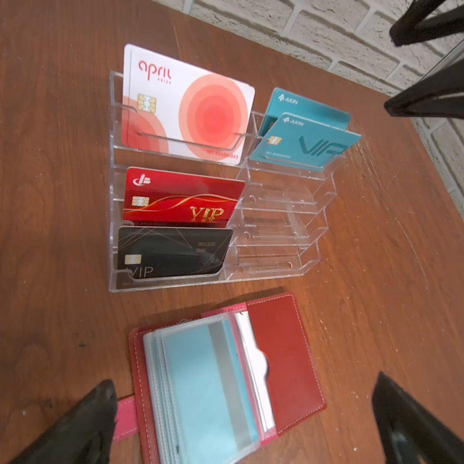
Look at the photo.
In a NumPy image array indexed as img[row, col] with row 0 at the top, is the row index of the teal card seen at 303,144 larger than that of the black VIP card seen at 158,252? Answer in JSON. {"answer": "no"}
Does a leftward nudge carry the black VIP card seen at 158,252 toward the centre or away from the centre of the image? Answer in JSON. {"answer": "away from the centre"}
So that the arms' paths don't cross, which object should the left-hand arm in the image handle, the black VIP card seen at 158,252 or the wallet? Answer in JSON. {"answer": "the black VIP card"}
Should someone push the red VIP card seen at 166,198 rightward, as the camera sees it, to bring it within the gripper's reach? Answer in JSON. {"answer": "yes"}
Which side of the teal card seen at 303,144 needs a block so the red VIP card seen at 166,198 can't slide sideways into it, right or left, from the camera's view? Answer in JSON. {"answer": "left"}
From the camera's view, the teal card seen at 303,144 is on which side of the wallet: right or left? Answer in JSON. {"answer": "right"}
